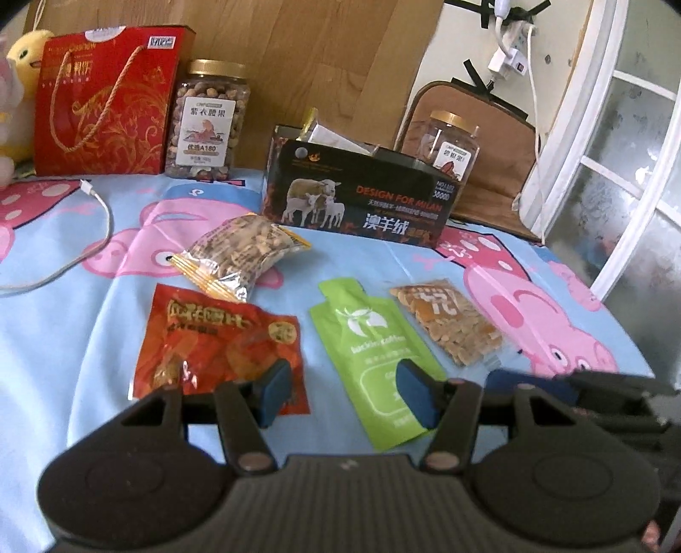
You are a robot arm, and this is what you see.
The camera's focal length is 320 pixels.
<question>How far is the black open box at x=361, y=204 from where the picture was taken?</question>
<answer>296 mm</answer>
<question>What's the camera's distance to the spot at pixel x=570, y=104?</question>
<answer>517 mm</answer>
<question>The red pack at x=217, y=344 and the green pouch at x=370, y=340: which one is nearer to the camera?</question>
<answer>The red pack</answer>
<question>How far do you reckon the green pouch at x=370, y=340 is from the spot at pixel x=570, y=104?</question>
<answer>779 mm</answer>
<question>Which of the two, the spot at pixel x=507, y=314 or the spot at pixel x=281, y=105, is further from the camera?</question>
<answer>The spot at pixel x=281, y=105</answer>
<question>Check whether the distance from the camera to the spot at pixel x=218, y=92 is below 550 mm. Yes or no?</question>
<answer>Yes</answer>
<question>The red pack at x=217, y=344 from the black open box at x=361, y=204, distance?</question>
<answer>202 mm</answer>
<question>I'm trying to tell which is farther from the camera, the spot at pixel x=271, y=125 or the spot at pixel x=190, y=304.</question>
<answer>The spot at pixel x=271, y=125</answer>
